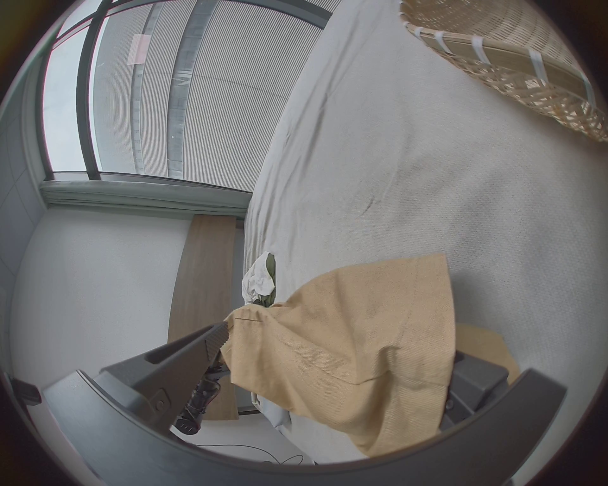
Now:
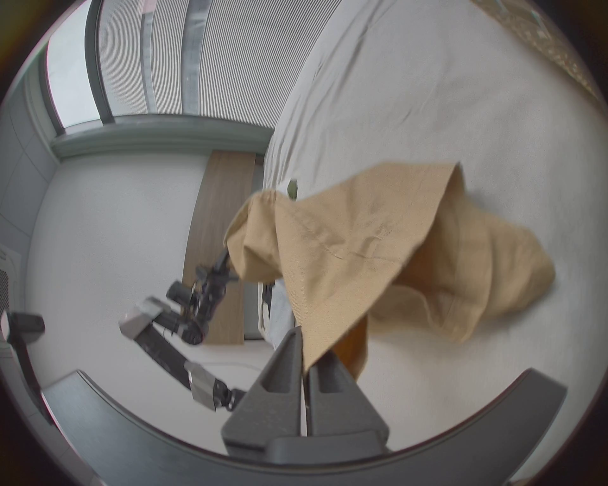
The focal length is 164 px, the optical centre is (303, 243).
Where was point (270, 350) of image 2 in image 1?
[267, 420]
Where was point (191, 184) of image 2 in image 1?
[173, 250]
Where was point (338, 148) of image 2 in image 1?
[308, 230]
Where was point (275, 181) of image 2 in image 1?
[254, 250]
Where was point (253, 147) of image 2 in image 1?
[234, 212]
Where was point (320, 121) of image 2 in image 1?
[291, 197]
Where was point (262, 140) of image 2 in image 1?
[242, 205]
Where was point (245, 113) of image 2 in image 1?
[226, 178]
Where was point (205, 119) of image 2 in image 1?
[187, 184]
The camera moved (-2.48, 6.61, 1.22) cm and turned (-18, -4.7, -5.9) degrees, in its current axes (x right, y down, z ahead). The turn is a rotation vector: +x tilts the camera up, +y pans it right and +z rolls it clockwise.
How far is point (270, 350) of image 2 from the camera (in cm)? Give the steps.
Same point in image 1: (267, 420)
Lens distortion: too large to triangulate
Depth ≈ 88.5 cm
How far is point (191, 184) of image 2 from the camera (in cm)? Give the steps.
Same point in image 1: (173, 250)
Lens distortion: too large to triangulate
Depth ≈ 109.9 cm
